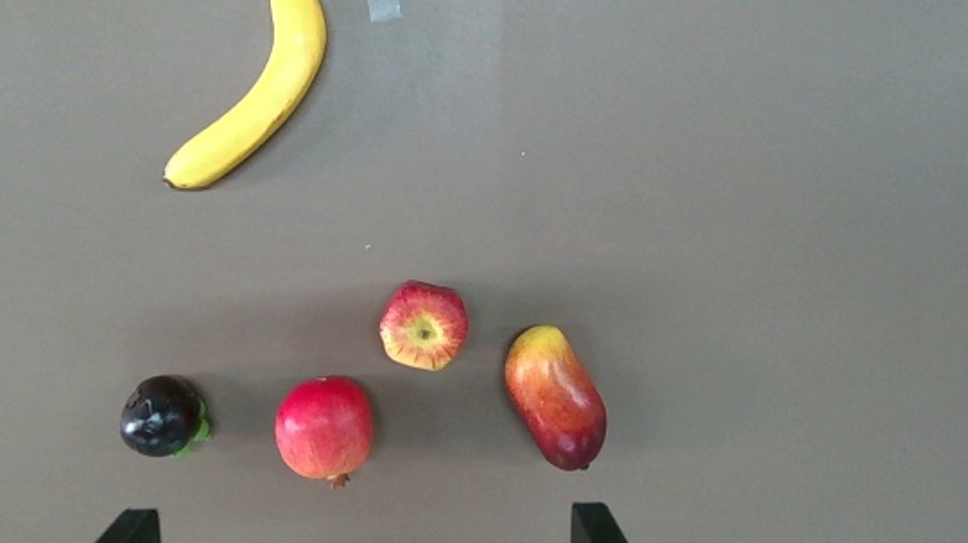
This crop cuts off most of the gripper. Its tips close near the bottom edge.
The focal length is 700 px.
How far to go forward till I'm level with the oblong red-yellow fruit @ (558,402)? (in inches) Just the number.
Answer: 14.2
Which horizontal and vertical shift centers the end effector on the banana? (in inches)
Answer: left: 5.2; up: 4.6
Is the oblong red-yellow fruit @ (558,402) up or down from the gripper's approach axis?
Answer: down
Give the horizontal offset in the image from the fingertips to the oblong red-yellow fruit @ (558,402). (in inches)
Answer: right: 4.7
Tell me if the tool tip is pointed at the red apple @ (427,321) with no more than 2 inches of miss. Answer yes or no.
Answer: Yes
